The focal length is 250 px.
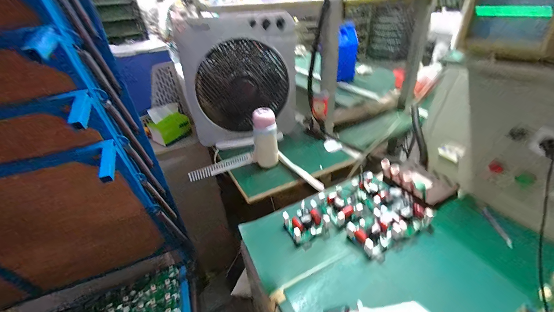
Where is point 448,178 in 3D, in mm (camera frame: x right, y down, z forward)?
(448, 58, 642)

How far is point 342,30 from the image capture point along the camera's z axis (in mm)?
1396

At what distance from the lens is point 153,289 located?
88.8 centimetres

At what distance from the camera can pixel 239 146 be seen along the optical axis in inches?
36.63

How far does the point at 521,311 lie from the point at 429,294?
0.413ft

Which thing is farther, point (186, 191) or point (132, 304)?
point (186, 191)

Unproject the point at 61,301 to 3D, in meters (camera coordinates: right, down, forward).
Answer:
(-0.803, 0.544, 0.915)

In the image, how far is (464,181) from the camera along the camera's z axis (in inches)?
24.02

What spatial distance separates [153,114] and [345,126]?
80.6cm

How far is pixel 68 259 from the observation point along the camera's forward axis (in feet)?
2.665

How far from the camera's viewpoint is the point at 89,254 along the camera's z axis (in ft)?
2.719

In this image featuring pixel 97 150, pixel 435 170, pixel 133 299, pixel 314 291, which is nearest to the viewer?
pixel 314 291

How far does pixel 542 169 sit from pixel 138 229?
42.36 inches

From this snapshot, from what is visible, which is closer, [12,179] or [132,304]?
[12,179]

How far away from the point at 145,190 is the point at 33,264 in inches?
16.77

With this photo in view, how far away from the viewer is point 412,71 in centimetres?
108.6

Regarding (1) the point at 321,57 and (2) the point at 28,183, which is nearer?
(2) the point at 28,183

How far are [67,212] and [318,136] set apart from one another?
841 mm

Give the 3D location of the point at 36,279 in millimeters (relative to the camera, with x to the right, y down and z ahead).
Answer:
(-794, 408, 810)

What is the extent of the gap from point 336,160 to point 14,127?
85.6cm

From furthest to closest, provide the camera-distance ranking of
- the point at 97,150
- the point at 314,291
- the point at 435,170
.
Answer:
the point at 435,170
the point at 97,150
the point at 314,291

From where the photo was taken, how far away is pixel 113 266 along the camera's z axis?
2.989 feet

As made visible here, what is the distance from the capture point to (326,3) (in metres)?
0.736
